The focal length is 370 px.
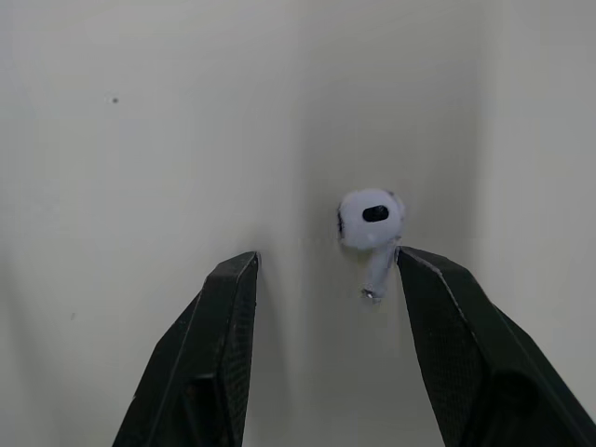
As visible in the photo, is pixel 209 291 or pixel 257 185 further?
pixel 257 185

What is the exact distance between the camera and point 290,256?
0.344ft

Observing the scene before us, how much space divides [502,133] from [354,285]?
59 millimetres

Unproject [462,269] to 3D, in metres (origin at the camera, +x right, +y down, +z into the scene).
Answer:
(0.035, 0.010, 0.077)

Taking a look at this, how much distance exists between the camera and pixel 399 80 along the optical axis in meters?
0.095

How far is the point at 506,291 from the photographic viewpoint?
109mm

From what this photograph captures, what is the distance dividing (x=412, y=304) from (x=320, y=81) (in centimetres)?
6.2

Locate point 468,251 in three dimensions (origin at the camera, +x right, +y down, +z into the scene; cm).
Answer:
(4.9, 0.8, 10.6)

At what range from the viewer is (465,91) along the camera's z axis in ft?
0.315

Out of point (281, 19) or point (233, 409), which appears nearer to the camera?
point (233, 409)

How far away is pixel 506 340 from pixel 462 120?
60 millimetres

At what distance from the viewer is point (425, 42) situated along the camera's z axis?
0.093 metres

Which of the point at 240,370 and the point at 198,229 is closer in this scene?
the point at 240,370

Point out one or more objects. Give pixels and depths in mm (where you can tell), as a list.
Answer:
- loose earbud (372, 224): 98 mm
- table (141, 112)

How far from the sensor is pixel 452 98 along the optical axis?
9.6 centimetres

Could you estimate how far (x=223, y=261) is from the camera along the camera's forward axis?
96 millimetres

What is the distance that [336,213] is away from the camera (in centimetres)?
10.2

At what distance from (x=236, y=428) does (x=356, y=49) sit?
0.091 metres
